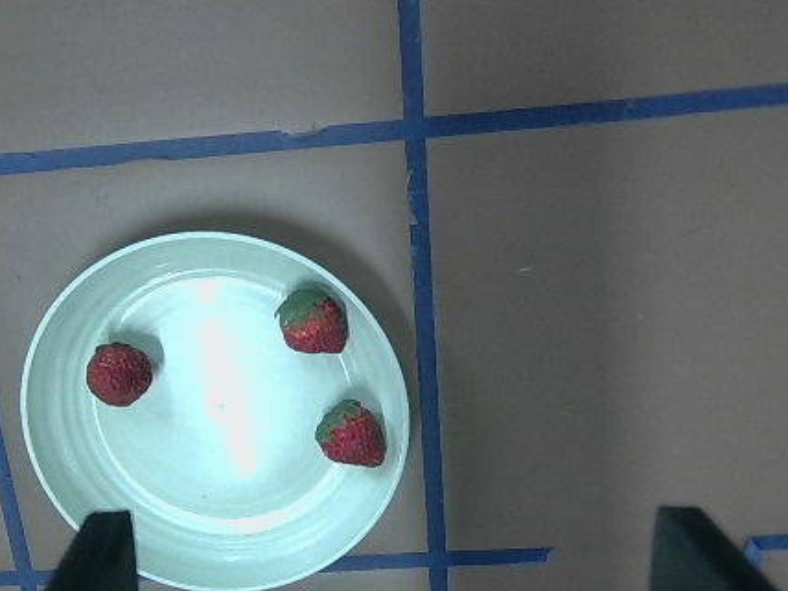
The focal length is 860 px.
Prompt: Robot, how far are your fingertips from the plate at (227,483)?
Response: 314 mm away.

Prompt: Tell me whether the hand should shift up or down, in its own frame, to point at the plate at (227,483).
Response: Move the gripper down.

